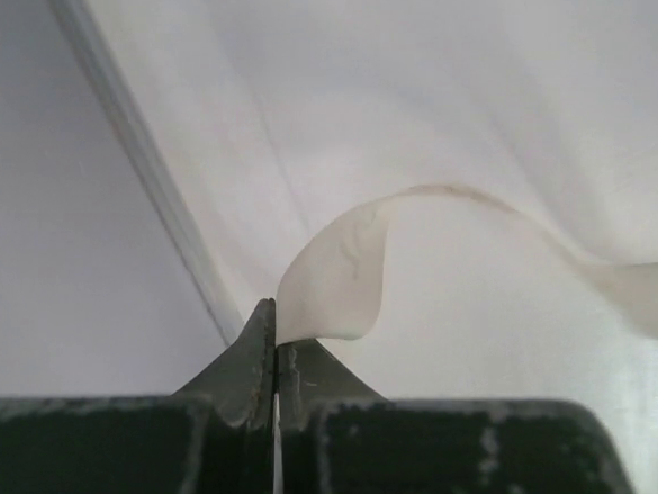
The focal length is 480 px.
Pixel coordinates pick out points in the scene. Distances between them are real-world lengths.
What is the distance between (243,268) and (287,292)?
2.5cm

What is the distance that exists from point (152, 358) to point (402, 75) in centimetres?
20.0

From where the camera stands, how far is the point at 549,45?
14.3 centimetres

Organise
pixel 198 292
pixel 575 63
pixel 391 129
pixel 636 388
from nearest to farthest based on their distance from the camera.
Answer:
pixel 575 63
pixel 391 129
pixel 636 388
pixel 198 292

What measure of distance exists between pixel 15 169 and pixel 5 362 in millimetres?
87

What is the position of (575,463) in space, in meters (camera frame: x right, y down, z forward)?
(0.016, 0.014, 0.033)

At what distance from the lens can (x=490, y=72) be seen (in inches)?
5.97

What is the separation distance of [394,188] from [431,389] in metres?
0.10

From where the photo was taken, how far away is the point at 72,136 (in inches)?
8.75

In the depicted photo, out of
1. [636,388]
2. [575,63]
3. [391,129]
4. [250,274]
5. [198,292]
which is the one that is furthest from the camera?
[198,292]

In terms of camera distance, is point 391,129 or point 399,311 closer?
point 391,129

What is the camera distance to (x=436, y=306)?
20.5cm

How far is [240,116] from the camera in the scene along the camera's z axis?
0.616 feet

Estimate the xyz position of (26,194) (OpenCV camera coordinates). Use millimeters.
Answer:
(-140, -25, 211)

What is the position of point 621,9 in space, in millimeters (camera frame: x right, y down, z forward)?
(76, -62, 134)

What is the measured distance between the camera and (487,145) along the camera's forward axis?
16.4cm

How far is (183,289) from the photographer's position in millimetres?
269

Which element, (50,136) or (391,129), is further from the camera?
(50,136)

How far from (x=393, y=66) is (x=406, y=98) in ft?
0.04

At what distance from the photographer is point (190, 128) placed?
19.8cm

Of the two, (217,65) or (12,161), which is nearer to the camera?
(217,65)

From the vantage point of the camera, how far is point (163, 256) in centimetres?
25.4

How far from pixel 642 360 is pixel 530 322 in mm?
40
